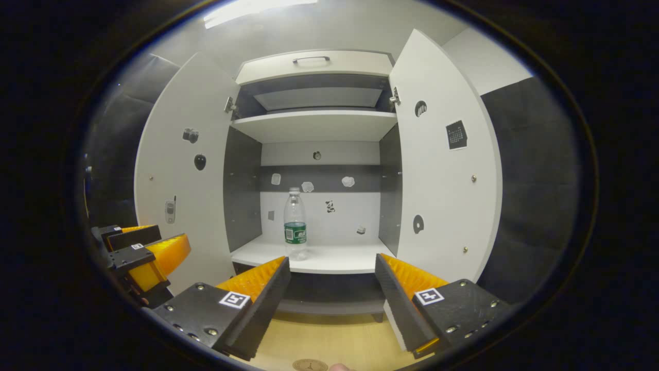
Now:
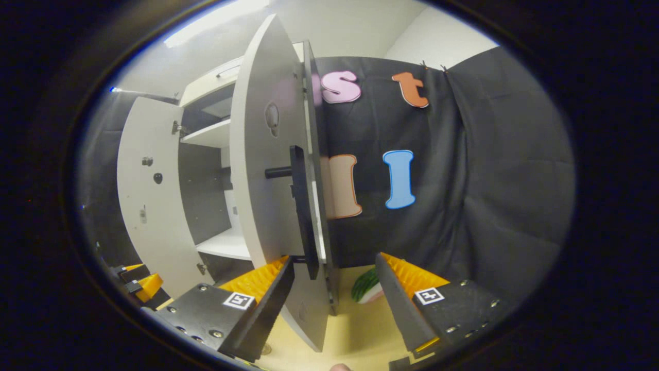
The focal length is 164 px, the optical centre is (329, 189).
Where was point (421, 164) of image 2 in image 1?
hidden
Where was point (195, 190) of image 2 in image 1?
[234, 187]
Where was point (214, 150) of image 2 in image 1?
[256, 144]
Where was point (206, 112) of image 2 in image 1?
[257, 99]
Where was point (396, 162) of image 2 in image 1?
hidden
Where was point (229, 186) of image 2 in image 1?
[269, 188]
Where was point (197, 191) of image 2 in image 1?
[237, 188]
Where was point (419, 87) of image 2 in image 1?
hidden
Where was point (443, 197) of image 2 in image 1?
hidden
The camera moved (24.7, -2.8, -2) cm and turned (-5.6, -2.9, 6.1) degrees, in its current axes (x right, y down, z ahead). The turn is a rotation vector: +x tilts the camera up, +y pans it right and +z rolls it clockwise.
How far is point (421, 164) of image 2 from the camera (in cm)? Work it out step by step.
Match in image 1: hidden, so can't triangulate
Estimated depth ~ 63.6 cm
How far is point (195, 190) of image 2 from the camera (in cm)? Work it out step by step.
Match in image 1: (234, 187)
Lens distortion: too large to triangulate
Estimated depth ~ 47.9 cm
